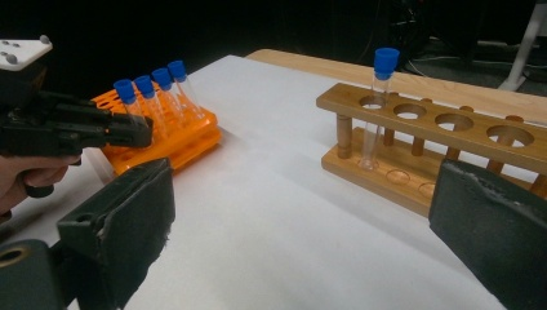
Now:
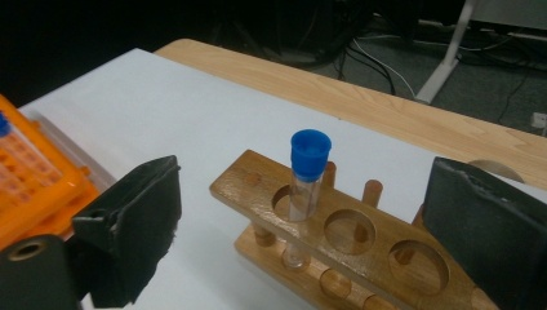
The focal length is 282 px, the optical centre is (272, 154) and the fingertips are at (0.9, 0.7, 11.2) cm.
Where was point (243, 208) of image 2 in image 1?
[340, 107]
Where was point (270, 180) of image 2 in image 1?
[356, 94]
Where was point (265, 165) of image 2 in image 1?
[351, 89]
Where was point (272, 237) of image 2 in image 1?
[351, 151]
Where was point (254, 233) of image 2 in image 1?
[338, 148]
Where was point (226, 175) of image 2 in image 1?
[326, 93]
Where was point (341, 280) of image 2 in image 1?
[402, 177]
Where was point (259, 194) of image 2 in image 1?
[350, 100]
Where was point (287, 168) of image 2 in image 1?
[367, 89]
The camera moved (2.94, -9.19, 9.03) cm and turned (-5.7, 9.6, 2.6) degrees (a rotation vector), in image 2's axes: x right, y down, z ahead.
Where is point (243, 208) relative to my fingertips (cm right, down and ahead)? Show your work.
In image 1: (340, 107)
Lens distortion: small
Without the rotation = (340, 107) rotated by (5.7, -9.6, -2.6) degrees = (290, 77)
Parallax in y = 77 - 208 = -131 px
Pixels from centre = 77 - 154 = -77 px
Depth = (focal length × move down - pixels from centre × move ahead) / parallax = (282 × (-9.19) - (-77) × 9.03) / (-131) = (-2591.58 - (-695.31)) / (-131) = -1896.27 / (-131) = 14.5 cm
Right of the camera = (x - centre x) × depth / focal length = (243 - 272) × 14.5 / 282 = -1.5 cm
Down from the camera = (y - centre y) × depth / focal length = (208 - 154) × 14.5 / 282 = 2.8 cm
From the fingertips = (right, down, depth) - fingertips = (-1.5, 2.8, 14.5) - (0.9, 0.7, 11.2) = (-2.4, 2.1, 3.3) cm
Is that point where the fingertips would close? no
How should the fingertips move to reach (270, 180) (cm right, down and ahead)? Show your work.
In image 1: (356, 94)
Lens distortion: small
Without the rotation = (356, 94) rotated by (5.7, -9.6, -2.6) degrees = (305, 64)
Parallax in y = 64 - 180 = -116 px
Pixels from centre = 64 - 154 = -90 px
Depth = (focal length × move down - pixels from centre × move ahead) / parallax = (282 × (-9.19) - (-90) × 9.03) / (-116) = (-2591.58 - (-812.7)) / (-116) = -1778.88 / (-116) = 15.3 cm
Right of the camera = (x - centre x) × depth / focal length = (270 - 272) × 15.3 / 282 = -0.1 cm
Down from the camera = (y - centre y) × depth / focal length = (180 - 154) × 15.3 / 282 = 1.4 cm
From the fingertips = (right, down, depth) - fingertips = (-0.1, 1.4, 15.3) - (0.9, 0.7, 11.2) = (-1.0, 0.7, 4.1) cm
Is that point where the fingertips would close? no
